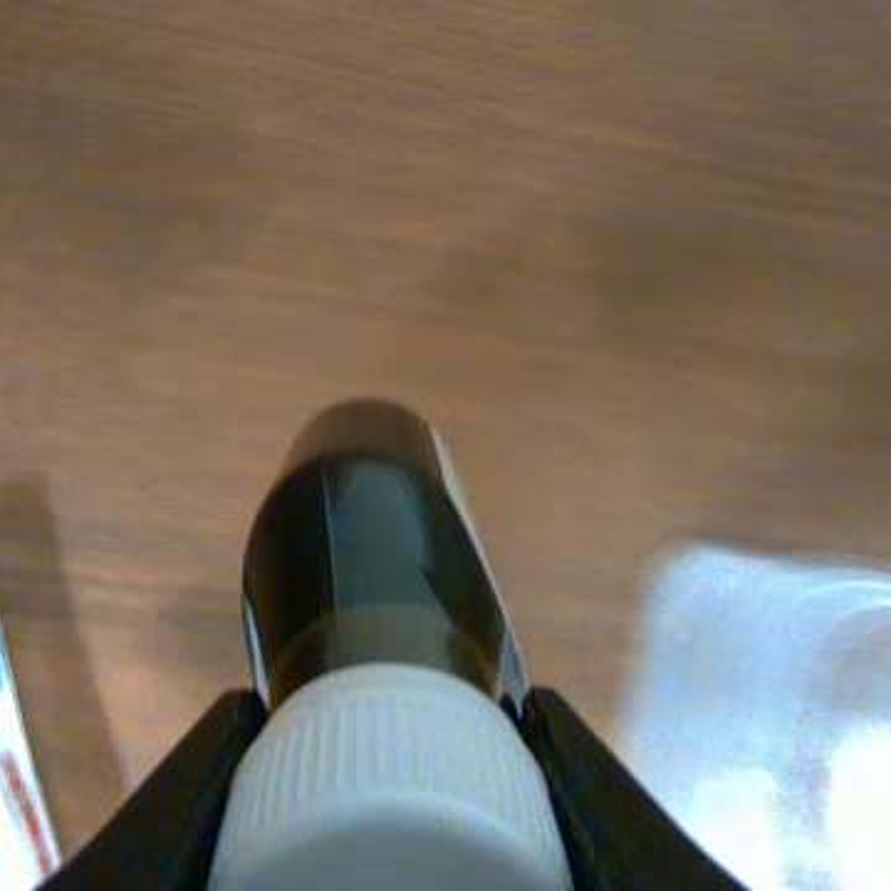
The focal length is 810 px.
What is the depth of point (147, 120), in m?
0.256
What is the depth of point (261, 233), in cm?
25.8
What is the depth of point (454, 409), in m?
0.263
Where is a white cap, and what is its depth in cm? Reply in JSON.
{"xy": [387, 788], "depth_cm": 6.7}
